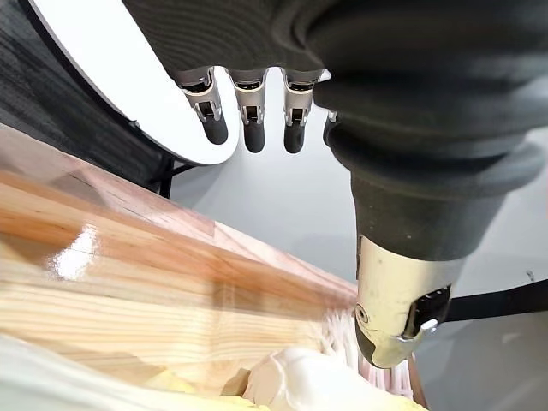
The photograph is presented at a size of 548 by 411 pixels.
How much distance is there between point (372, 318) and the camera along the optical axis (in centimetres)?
10.7

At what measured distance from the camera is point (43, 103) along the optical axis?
706 millimetres

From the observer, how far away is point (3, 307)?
0.318 ft

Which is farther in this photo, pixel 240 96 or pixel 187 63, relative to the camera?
pixel 240 96

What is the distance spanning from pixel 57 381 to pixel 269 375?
0.098 metres

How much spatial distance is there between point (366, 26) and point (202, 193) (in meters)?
0.924

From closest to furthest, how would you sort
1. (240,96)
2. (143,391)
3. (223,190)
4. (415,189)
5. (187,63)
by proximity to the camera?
(415,189)
(187,63)
(143,391)
(240,96)
(223,190)

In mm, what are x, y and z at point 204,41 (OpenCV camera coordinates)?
(-22, -48, 73)

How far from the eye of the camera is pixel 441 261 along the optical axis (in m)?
0.076

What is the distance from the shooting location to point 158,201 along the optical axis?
13.0 cm

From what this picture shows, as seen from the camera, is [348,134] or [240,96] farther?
[240,96]

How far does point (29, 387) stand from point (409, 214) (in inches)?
5.24

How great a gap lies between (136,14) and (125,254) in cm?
10.9

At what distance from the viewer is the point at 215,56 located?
0.258ft

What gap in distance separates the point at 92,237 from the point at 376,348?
0.139 meters

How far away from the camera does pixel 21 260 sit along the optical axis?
107mm

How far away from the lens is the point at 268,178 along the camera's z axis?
855 mm

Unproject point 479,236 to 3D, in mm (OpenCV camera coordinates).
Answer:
(56, 6, 73)

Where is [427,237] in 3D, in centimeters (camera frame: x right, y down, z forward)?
(4.0, 0.6, 7.1)

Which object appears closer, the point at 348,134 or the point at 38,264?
the point at 348,134

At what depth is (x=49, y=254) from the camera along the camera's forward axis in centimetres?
11.5

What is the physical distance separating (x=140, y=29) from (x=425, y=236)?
0.099 metres

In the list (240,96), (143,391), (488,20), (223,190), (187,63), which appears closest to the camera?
(488,20)
